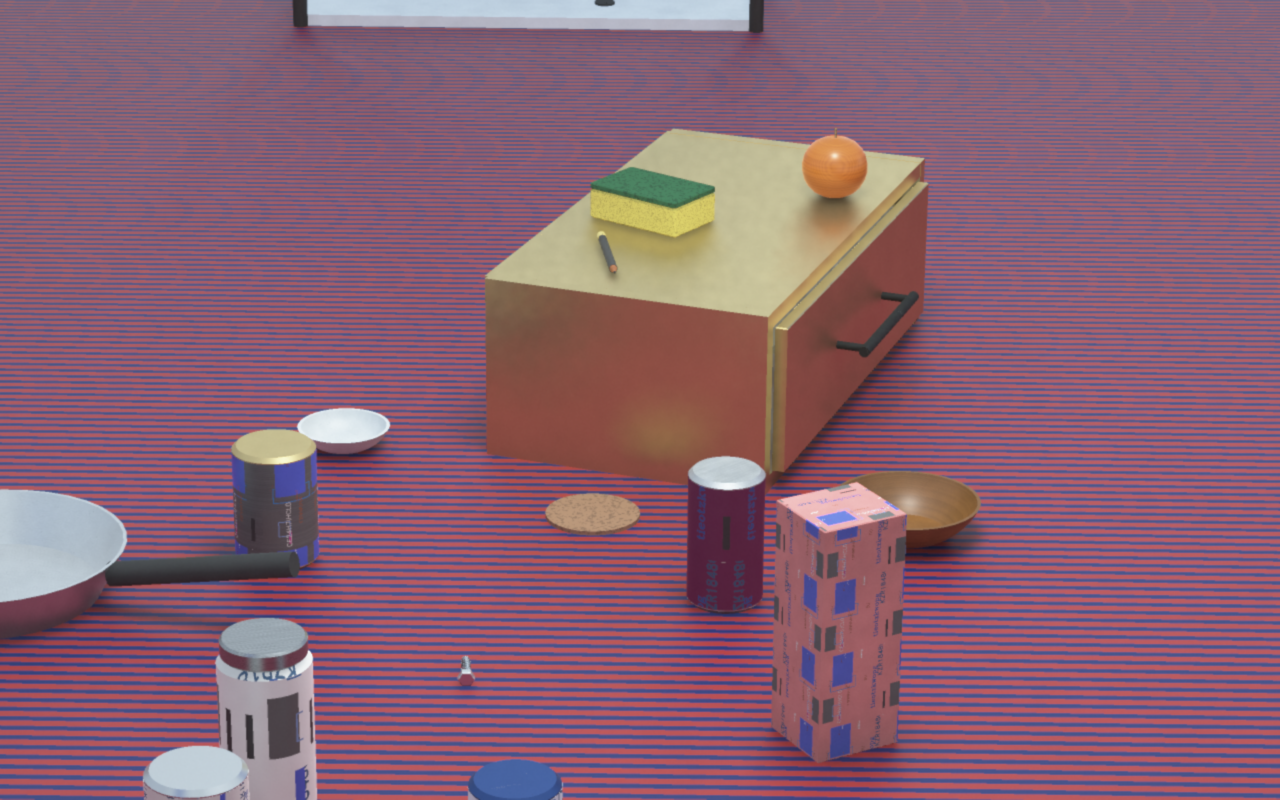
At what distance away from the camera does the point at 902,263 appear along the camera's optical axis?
3402mm

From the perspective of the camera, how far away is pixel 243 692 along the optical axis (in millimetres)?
2462

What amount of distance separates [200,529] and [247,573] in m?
0.233

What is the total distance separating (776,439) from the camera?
3095 mm

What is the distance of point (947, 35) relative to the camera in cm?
458.1

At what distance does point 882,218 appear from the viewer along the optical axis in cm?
334.7

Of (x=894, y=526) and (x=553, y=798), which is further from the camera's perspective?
(x=894, y=526)

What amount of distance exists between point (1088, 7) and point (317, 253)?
57.83 inches

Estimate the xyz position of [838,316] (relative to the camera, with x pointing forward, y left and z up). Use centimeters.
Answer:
(320.5, -19.1, 8.0)

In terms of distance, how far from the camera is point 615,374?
3.104m

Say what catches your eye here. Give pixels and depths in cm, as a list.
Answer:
- bowl [344, 429]: 322.4 cm
- can [725, 534]: 282.6 cm

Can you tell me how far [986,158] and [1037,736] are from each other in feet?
4.997

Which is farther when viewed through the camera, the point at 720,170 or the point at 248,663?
the point at 720,170

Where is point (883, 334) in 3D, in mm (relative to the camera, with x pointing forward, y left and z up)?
(3235, -236, 64)

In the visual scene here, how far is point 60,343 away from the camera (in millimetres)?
3451

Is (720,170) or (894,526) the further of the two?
(720,170)

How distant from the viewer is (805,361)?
3120 millimetres

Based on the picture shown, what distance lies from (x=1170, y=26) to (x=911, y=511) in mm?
1770
